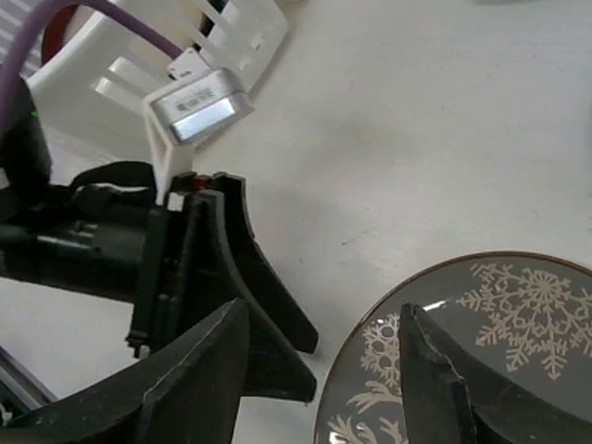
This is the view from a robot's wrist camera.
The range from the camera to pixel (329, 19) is 52.4 cm.
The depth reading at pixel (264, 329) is 29.6 cm.
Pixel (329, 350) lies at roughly 39.3 cm from the camera.
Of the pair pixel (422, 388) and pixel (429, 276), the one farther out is pixel (429, 276).
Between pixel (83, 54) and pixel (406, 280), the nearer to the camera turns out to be pixel (406, 280).
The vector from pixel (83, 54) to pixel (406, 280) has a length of 27.1 cm.
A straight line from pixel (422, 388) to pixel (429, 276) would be 25.2 cm long.
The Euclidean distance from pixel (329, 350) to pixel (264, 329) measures 10.9 cm.
